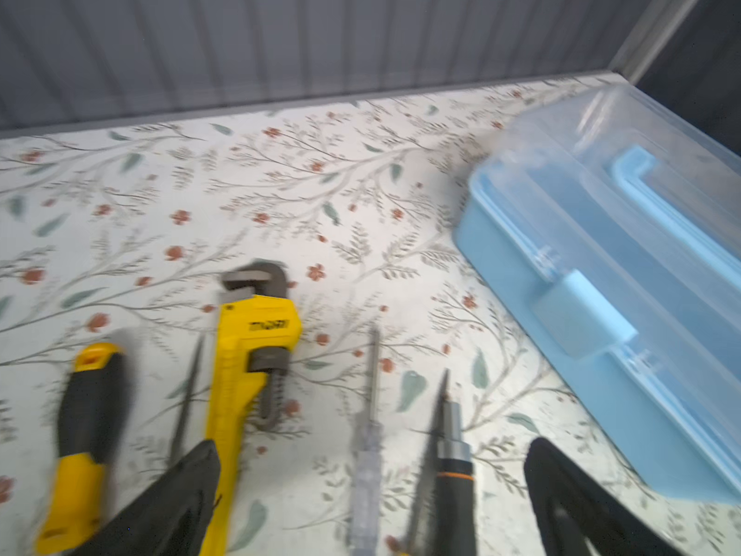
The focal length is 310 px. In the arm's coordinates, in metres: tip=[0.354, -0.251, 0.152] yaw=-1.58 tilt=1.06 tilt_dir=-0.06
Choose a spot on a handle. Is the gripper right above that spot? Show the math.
Handle: pixel (95, 396)
Spot straight below the gripper: (349, 484)
Error right in the picture ~ -0.159 m
Error up in the picture ~ 0.042 m
Picture right, in the arm's axes = (cos(yaw), sin(yaw)) = (cos(-1.58), sin(-1.58)) = (-0.009, -1.000)
Picture up, in the arm's axes = (-sin(yaw), cos(yaw)) = (1.000, -0.009)
Move = error right * picture right + error up * picture up = -0.159 * (-0.009, -1.000) + 0.042 * (1.000, -0.009) = (0.043, 0.159) m
Target = tip + move = (0.354, -0.251) + (0.043, 0.159) = (0.397, -0.092) m
Distance to move = sqrt(0.043**2 + 0.159**2) = 0.165 m
Lined up (within 0.02 m)? 0.165 >= 0.02, so no
